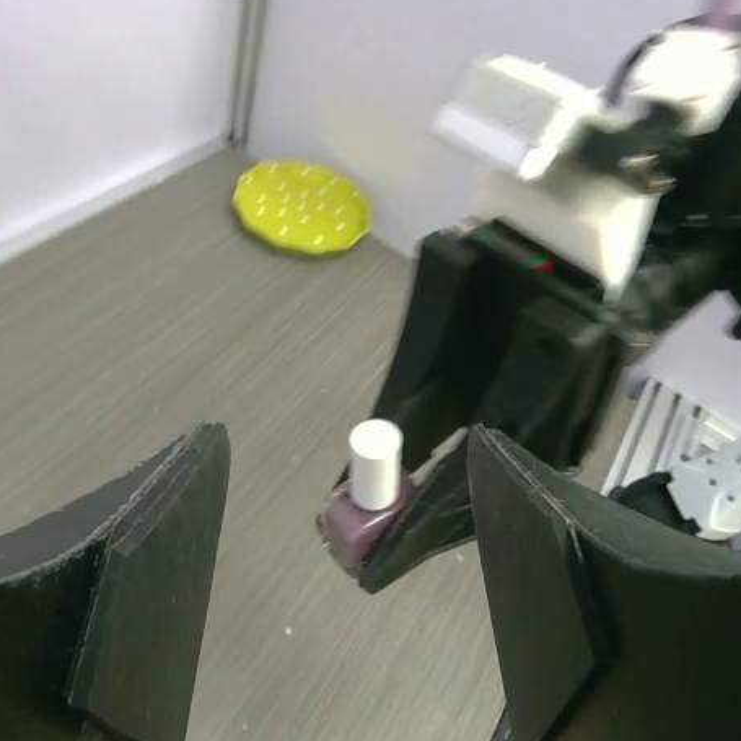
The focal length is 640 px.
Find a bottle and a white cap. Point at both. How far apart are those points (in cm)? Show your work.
Bottle: at (362, 508), depth ≈ 22.5 cm
White cap: at (377, 440), depth ≈ 20.8 cm
Difference across the image ≈ 2.7 cm
Depth difference = 22.5 − 20.8 = 1.7 cm
Total distance = √(difference across the image² + depth difference²) = √(2.7² + 1.7²) = 3.2 cm
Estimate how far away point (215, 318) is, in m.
0.755
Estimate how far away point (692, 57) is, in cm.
16.1
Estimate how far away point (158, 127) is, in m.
0.885
